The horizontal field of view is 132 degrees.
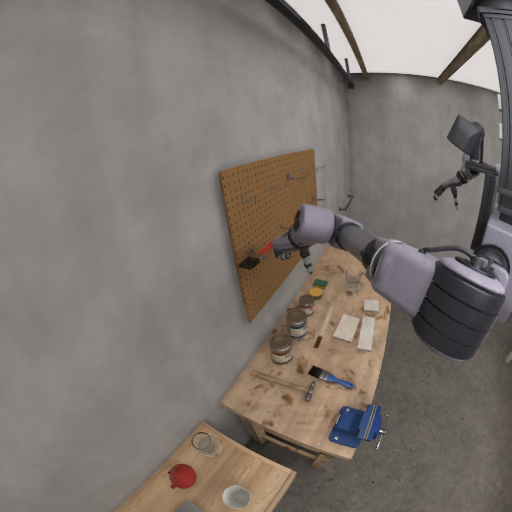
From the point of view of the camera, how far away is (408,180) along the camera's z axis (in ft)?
7.208

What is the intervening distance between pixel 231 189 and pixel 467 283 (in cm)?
64.1

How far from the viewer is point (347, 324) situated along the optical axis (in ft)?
3.658

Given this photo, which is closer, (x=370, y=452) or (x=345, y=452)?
(x=345, y=452)

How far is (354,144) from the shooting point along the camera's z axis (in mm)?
2366

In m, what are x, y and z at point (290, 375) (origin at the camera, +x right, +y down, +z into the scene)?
(0.161, 0.557, 0.922)

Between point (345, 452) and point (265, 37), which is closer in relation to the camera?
point (345, 452)

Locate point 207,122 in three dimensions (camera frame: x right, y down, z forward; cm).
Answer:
(-14.0, -38.4, 54.8)

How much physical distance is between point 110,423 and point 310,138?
1.641 metres

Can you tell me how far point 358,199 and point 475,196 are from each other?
1.675 m

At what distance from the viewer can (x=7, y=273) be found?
20.5cm

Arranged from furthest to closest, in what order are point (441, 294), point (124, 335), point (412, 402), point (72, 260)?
point (412, 402) > point (124, 335) > point (72, 260) > point (441, 294)

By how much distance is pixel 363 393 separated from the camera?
0.761 meters

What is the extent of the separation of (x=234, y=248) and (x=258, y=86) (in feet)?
2.147

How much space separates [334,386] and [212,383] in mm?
532

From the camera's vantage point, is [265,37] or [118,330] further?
[265,37]

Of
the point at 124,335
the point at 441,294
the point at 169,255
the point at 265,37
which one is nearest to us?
the point at 441,294

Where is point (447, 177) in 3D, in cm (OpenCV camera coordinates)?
(233.5, -95.7, 186.7)

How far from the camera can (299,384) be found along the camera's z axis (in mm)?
872

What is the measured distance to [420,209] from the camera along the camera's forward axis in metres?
2.265

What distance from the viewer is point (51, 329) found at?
0.938 feet

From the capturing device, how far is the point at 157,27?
30.3 centimetres

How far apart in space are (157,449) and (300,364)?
744 mm
